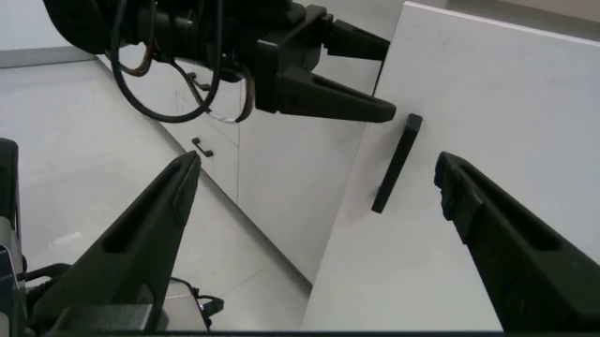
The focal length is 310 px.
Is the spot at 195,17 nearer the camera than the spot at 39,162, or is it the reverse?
spot at 195,17
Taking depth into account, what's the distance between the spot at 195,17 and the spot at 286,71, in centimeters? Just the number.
8.5
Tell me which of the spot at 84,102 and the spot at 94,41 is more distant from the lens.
spot at 84,102
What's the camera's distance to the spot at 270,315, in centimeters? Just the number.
78.2
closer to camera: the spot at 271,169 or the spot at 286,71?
spot at 286,71
